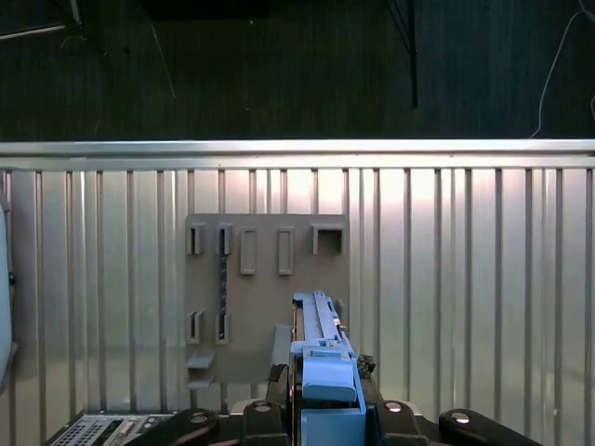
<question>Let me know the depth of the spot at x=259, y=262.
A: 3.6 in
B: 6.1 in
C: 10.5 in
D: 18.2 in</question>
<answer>D: 18.2 in</answer>
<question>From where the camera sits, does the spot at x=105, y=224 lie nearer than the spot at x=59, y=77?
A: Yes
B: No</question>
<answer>A: Yes</answer>
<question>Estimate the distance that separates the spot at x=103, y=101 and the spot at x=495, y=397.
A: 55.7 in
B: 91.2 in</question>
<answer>A: 55.7 in</answer>
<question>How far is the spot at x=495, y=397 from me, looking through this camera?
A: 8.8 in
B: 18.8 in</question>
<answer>B: 18.8 in</answer>
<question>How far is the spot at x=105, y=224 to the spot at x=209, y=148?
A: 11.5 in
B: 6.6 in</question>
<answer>B: 6.6 in</answer>
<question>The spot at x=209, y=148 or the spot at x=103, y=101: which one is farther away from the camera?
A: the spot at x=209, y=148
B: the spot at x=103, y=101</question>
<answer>B: the spot at x=103, y=101</answer>
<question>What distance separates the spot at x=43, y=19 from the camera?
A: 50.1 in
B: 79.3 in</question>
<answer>A: 50.1 in</answer>
